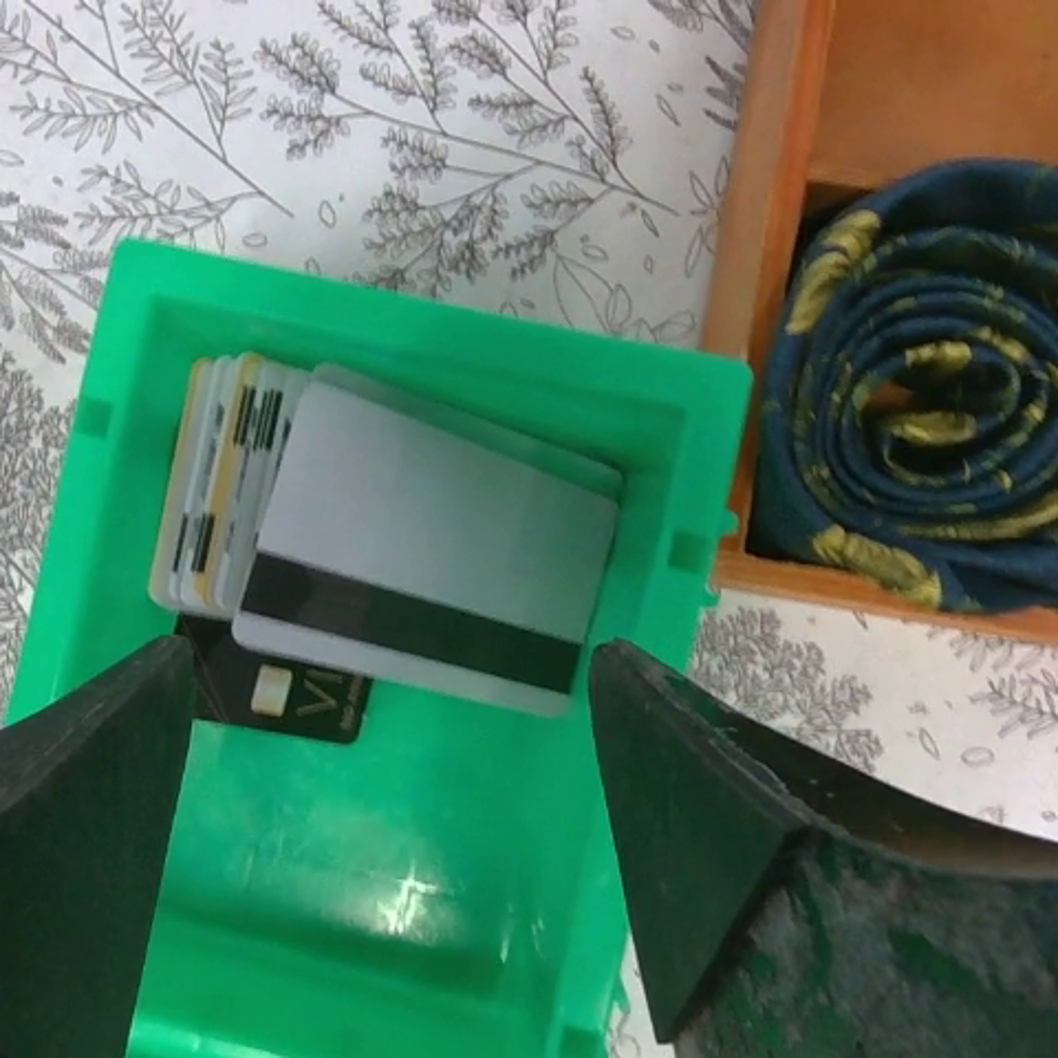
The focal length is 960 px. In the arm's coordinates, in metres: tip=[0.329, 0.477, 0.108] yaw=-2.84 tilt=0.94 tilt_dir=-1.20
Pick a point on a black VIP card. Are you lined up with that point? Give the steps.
Black VIP card: pixel (278, 695)
Where the gripper would land if lowered vertically: (416, 641)
Error right in the picture ≈ -0.036 m
Error up in the picture ≈ -0.014 m
Picture right, in the arm's axes = (cos(yaw), sin(yaw)) = (cos(-2.84), sin(-2.84)) = (-0.955, -0.297)
Picture up, in the arm's axes = (-sin(yaw), cos(yaw)) = (0.297, -0.955)
Move = error right × picture right + error up × picture up = -0.036 × (-0.955, -0.297) + (-0.014) × (0.297, -0.955) = (0.030, 0.024) m
Goal = tip + move = (0.329, 0.477) + (0.030, 0.024) = (0.359, 0.501) m
Length of the move = √(0.030² + 0.024²) = 0.038 m
Lined up (within 0.02 m)? 0.038 ≥ 0.02, so no
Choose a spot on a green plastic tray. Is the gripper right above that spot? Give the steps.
Green plastic tray: pixel (389, 924)
Where the gripper would land if lowered vertically: (416, 641)
Error right in the picture ≈ -0.011 m
Error up in the picture ≈ -0.075 m
Picture right, in the arm's axes = (cos(yaw), sin(yaw)) = (cos(-2.84), sin(-2.84)) = (-0.955, -0.297)
Picture up, in the arm's axes = (-sin(yaw), cos(yaw)) = (0.297, -0.955)
Move = error right × picture right + error up × picture up = -0.011 × (-0.955, -0.297) + (-0.075) × (0.297, -0.955) = (-0.012, 0.075) m
Goal = tip + move = (0.329, 0.477) + (-0.012, 0.075) = (0.317, 0.552) m
Length of the move = √((-0.012)² + 0.075²) = 0.076 m
Lined up (within 0.02 m)? 0.076 ≥ 0.02, so no
